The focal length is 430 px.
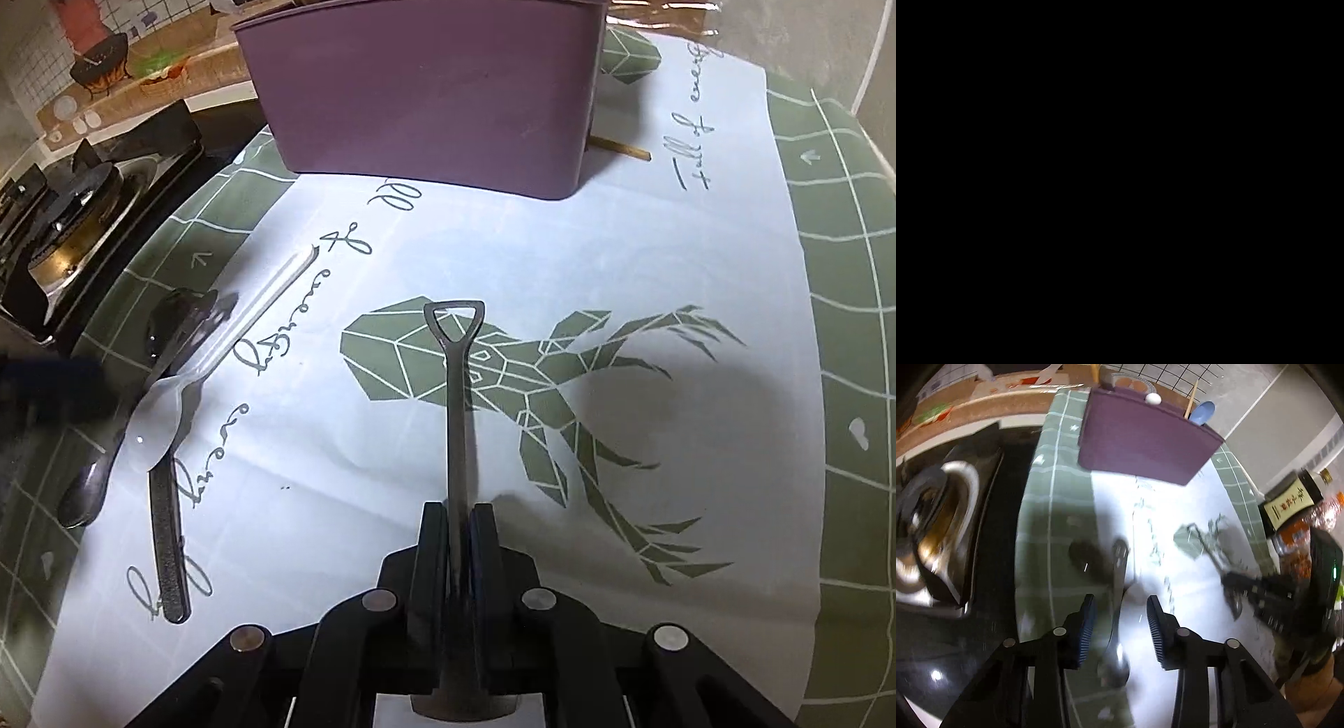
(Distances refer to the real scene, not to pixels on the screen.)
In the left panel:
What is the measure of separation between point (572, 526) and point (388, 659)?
7.9cm

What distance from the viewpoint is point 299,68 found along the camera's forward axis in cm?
17.2

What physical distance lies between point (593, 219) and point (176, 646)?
25.9 centimetres

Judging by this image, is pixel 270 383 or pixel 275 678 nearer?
pixel 275 678

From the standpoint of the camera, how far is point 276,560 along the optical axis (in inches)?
4.97

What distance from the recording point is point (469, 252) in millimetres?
188

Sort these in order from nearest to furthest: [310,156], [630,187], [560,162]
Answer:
1. [560,162]
2. [630,187]
3. [310,156]

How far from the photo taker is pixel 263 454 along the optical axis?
0.481ft

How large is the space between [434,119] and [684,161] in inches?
6.23

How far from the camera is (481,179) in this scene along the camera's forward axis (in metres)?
0.20

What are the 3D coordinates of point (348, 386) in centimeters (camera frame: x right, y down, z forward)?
(-3.8, 0.8, 15.8)

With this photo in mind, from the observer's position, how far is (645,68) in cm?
23.5

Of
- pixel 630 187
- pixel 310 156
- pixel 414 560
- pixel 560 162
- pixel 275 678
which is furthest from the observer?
pixel 310 156

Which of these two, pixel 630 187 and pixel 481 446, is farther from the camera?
pixel 630 187

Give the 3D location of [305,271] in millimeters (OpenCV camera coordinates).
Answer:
(-67, -45, 193)

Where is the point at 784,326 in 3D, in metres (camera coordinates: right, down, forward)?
(0.156, -0.022, 0.154)

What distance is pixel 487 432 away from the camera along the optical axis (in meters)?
0.14

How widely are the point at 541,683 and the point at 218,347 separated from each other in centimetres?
18.0

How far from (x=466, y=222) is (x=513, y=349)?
0.07 meters

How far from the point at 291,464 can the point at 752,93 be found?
0.38 meters

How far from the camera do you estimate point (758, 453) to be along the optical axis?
0.418ft

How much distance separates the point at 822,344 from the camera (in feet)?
0.48

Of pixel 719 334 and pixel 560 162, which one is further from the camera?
pixel 560 162
